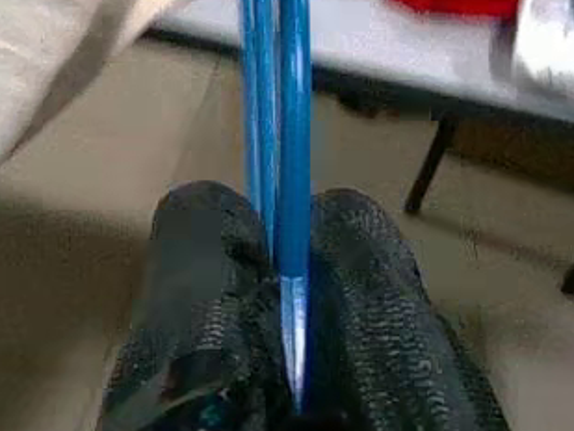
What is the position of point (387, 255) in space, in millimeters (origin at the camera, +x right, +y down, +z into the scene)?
(10, 4, 75)

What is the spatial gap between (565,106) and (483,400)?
31.6cm

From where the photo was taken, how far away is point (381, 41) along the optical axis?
36.6 cm

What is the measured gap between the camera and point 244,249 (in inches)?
2.92

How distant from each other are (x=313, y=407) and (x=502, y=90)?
31.3 centimetres

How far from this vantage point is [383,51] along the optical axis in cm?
36.0

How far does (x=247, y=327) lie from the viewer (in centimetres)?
6.4

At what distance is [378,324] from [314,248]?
0.01 m

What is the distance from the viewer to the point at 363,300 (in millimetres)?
68

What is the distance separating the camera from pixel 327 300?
6.9cm

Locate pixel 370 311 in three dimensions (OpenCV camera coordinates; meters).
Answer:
(0.007, 0.008, 0.067)

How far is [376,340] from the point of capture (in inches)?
2.54

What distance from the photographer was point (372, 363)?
63 millimetres

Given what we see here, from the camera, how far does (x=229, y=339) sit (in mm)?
63

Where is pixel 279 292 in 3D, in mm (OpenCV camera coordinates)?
(-1, 7, 70)
